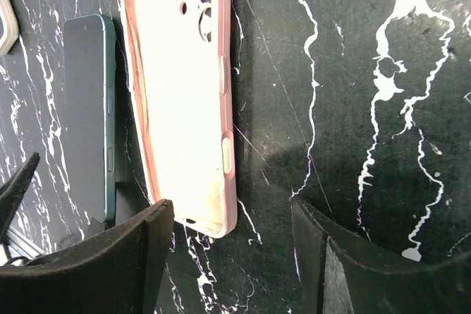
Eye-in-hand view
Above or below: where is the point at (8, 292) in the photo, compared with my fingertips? In the photo, the point at (8, 292) is below the fingertips.
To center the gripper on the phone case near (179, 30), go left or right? The answer is left.
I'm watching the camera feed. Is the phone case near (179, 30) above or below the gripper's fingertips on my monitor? The phone case near (179, 30) appears above the gripper's fingertips in the picture.
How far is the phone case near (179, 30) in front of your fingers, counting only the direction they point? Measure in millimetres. That'd be 82 mm.
